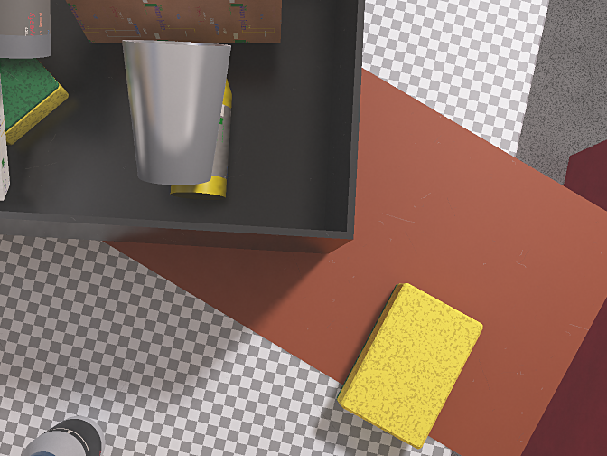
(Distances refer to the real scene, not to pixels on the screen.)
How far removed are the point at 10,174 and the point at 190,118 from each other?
0.201m

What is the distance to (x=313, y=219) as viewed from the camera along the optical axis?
0.649 metres

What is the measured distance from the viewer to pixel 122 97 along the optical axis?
25.51 inches

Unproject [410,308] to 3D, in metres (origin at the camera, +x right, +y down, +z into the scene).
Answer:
(0.086, 0.065, 0.613)

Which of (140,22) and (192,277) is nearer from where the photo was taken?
(140,22)

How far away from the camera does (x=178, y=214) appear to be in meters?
0.642

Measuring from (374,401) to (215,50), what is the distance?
29.8 cm

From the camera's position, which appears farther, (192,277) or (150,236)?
(192,277)

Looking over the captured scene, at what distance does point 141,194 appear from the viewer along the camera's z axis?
25.26 inches

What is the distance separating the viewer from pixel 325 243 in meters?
0.532

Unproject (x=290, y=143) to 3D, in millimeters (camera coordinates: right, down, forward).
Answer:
(-11, -73, 654)

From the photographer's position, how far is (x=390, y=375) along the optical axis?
0.607 meters

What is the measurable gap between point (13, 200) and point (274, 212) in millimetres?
223

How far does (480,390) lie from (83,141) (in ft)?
1.315

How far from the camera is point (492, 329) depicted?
2.143ft

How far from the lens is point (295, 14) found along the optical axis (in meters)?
0.664
